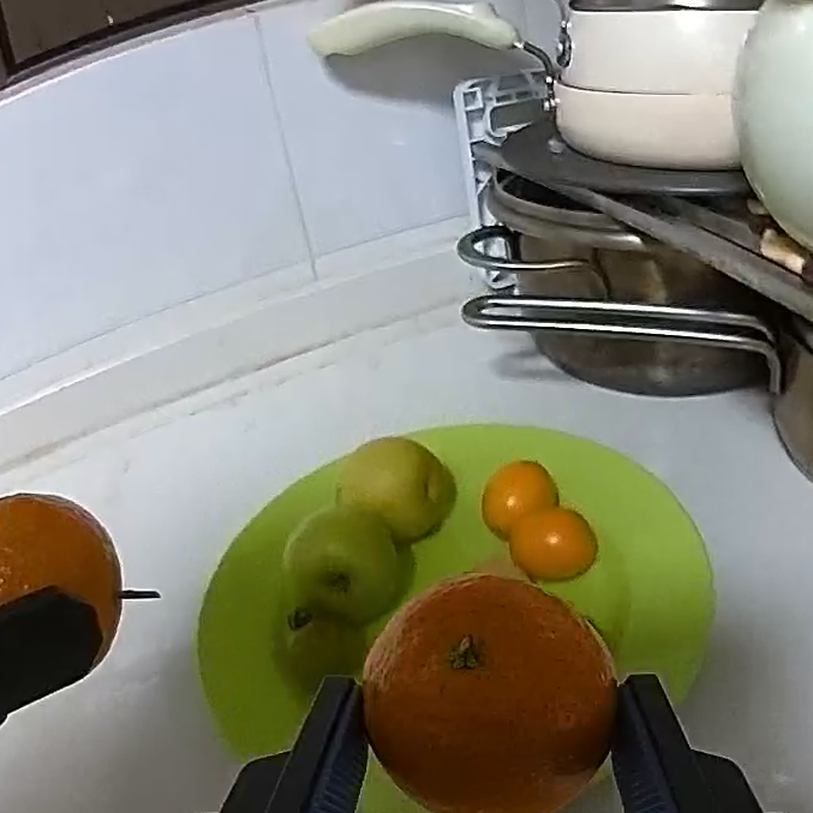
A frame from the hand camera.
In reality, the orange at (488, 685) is 3.9cm wide.
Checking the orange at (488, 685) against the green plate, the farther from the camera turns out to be the green plate.
